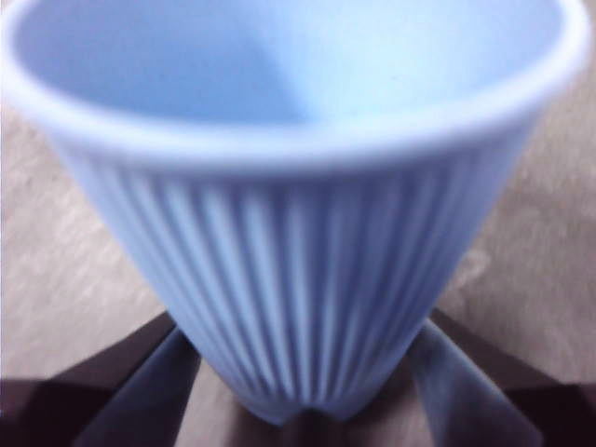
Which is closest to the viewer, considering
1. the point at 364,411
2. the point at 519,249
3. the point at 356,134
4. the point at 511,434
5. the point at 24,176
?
the point at 356,134

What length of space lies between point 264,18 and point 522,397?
90mm

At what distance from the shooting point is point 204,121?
9.5 centimetres

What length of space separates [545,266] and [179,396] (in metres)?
0.122

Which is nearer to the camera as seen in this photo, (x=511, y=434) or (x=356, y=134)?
(x=356, y=134)

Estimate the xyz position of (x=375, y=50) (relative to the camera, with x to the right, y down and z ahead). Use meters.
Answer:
(0.015, -0.036, 0.088)

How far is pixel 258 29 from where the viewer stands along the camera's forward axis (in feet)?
0.300

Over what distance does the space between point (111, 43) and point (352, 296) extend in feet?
0.203

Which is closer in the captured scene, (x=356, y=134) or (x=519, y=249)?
(x=356, y=134)

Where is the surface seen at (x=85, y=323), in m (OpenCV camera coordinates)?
(-0.089, 0.041, 0.171)

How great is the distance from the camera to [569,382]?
0.118 metres

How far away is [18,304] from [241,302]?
17.0 centimetres

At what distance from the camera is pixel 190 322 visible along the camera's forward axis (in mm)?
78

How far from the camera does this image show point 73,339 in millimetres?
167

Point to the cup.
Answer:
[298,234]

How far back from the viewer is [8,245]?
0.214 metres

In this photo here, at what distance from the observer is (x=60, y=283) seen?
0.188m

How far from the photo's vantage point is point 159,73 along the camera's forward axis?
0.281 ft
